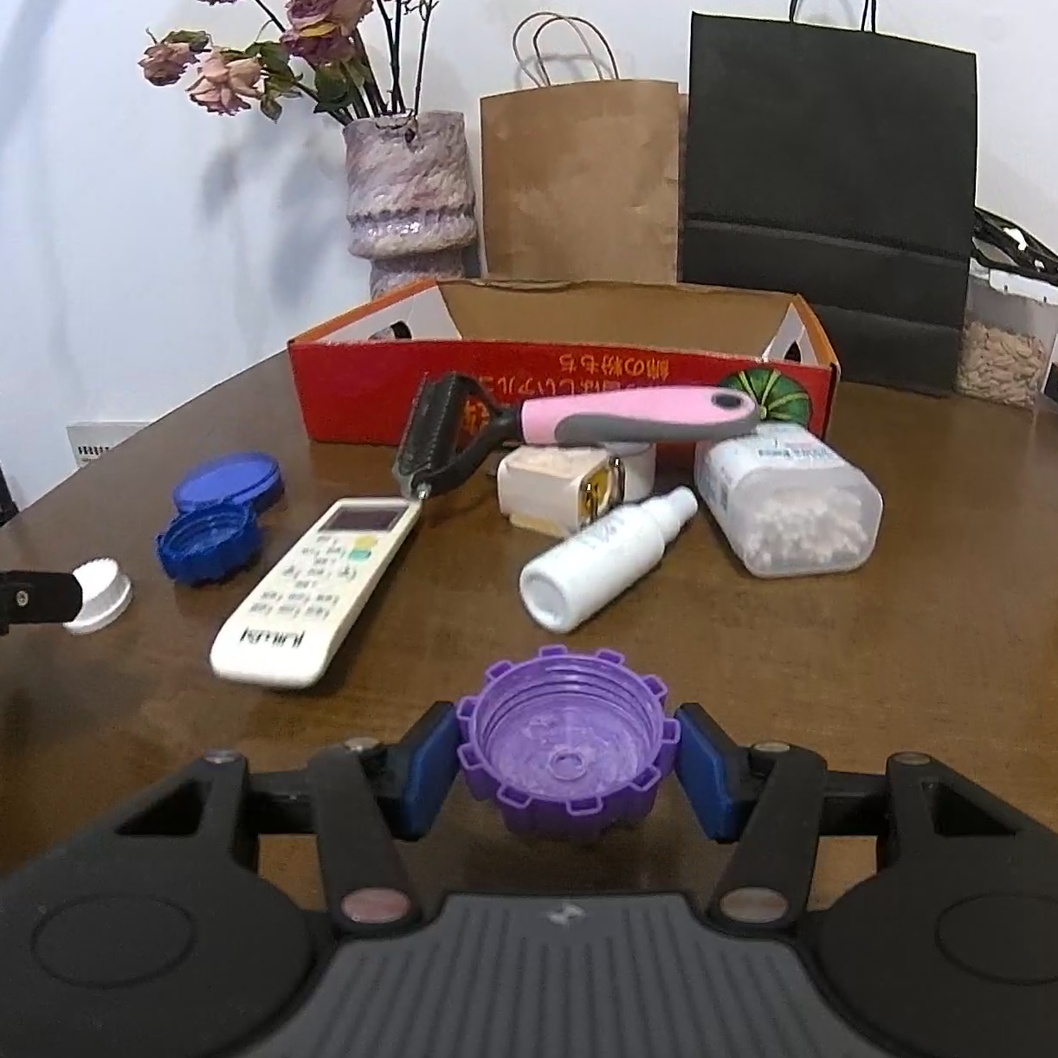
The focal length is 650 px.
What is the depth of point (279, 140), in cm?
62.3
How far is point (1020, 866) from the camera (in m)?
0.053
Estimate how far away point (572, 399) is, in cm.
29.4
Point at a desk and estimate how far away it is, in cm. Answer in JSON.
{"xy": [957, 659], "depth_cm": 22.3}
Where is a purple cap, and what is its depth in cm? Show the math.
Pixel: (564, 741)
Edge pixels: (460, 741), (678, 741)
Apparent size = 678 - 460 = 218 px
Real size ≈ 4.4 cm
Depth = focal length × real size / apparent size = 650 × 4.4 / 218 = 13.1 cm
